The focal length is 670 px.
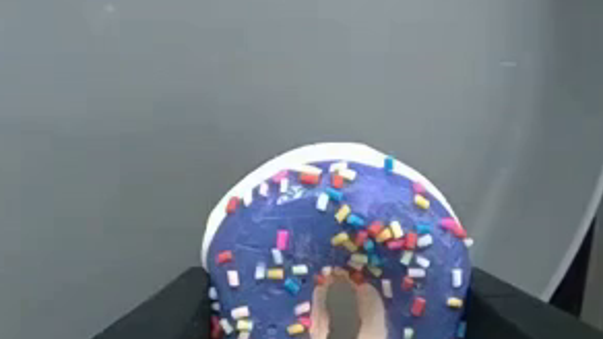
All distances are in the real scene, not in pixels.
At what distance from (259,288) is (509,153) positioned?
6.6cm

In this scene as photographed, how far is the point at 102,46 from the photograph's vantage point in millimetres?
131

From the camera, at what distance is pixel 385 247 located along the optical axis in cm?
9.6

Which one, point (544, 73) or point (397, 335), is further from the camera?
point (544, 73)

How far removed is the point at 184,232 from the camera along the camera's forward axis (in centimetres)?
13.2

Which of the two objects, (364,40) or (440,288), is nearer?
(440,288)

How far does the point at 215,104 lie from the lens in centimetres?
13.4

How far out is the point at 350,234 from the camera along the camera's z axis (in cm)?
9.6

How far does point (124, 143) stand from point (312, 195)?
0.051 meters

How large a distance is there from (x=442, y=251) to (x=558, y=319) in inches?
0.73

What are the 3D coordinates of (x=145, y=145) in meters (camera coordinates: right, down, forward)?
(-0.031, -0.005, 0.132)

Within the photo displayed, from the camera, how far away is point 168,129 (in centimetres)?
13.2

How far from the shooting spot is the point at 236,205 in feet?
0.322

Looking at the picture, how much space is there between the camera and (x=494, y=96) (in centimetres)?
13.8

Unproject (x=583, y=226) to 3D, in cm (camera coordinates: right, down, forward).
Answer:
(5.0, 1.0, 12.0)

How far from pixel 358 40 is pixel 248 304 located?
2.57 inches

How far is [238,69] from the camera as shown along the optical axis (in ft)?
0.441

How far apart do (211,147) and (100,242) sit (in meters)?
0.029

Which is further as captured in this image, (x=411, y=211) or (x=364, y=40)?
(x=364, y=40)

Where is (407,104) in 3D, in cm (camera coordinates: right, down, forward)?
(2.1, -1.3, 13.7)
